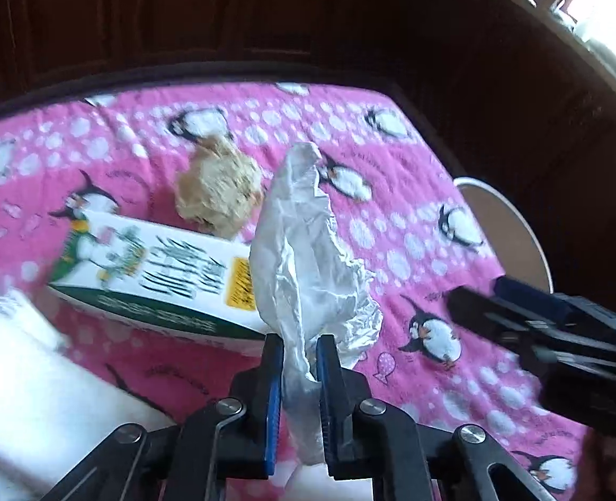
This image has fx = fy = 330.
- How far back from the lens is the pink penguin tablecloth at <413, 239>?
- around 25.1 centimetres
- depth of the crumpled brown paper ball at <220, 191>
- around 17.5 centimetres
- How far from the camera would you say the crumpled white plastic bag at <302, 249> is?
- around 12.3 centimetres
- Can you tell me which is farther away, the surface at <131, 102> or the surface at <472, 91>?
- the surface at <472, 91>
